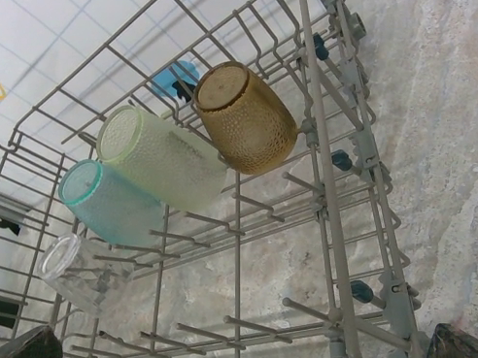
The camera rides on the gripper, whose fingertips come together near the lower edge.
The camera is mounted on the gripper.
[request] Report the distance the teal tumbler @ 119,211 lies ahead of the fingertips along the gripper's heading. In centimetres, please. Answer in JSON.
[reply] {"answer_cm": 28.4}
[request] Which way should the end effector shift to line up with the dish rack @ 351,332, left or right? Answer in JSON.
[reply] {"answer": "right"}
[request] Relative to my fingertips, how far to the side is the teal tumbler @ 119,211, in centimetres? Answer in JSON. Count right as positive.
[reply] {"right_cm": -12.6}
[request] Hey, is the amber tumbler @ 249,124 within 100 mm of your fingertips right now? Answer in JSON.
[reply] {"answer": false}
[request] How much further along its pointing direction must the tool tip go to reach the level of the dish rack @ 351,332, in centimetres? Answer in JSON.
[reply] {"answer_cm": 3.0}
